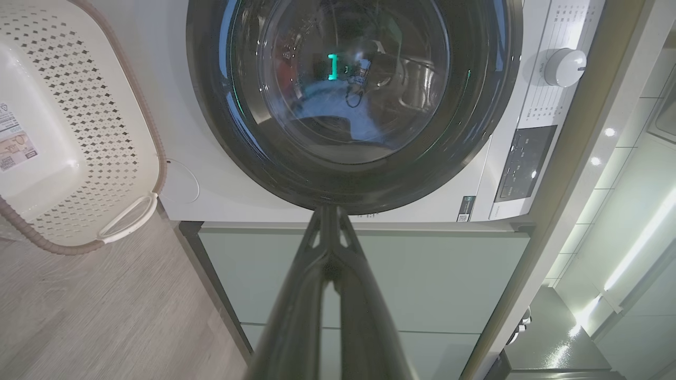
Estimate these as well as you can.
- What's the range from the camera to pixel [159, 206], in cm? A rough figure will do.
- 62 cm.
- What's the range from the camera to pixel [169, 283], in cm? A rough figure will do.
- 66 cm.
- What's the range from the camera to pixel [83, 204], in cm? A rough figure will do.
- 40 cm.
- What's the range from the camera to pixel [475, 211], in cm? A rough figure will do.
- 53 cm.
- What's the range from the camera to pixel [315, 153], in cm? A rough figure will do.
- 49 cm.
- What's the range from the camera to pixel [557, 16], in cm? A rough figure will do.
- 36 cm.
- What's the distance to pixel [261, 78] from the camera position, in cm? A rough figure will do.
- 43 cm.
